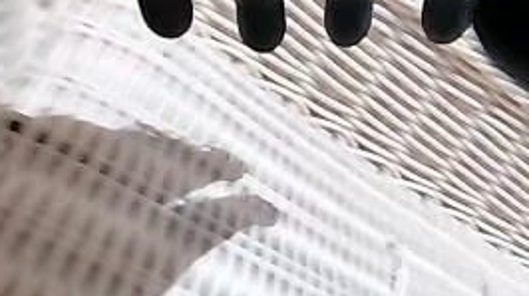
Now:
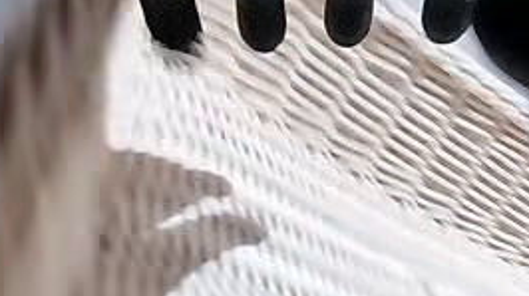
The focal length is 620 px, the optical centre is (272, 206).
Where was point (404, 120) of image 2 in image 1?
[387, 80]
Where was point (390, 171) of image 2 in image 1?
[372, 136]
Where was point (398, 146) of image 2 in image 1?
[380, 108]
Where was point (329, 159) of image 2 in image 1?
[310, 119]
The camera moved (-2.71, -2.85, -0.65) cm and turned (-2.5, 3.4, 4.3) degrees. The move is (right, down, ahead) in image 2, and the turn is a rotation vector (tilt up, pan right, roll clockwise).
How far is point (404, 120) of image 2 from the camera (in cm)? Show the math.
Same point in image 1: (387, 80)
Lens distortion: small
Without the rotation = (387, 80) rotated by (2.5, -3.4, -4.3) degrees = (340, 46)
Shift in y = 46 - 120 = -74 px
Pixels from centre = 46 - 206 = -160 px
Depth = (focal length * move down - pixels from centre * move ahead) / shift = (620 * (-2.85) - (-160) * (-0.65)) / (-74) = (-1767 - 104) / (-74) = -1871 / (-74) = 25.3 cm
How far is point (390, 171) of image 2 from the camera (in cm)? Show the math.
Same point in image 1: (372, 136)
Lens distortion: small
Without the rotation = (372, 136) rotated by (2.5, -3.4, -4.3) degrees = (329, 103)
Shift in y = 103 - 171 = -68 px
Pixels from centre = 103 - 206 = -103 px
Depth = (focal length * move down - pixels from centre * move ahead) / shift = (620 * (-2.85) - (-103) * (-0.65)) / (-68) = (-1767 - 66.95) / (-68) = -1833.95 / (-68) = 27.0 cm
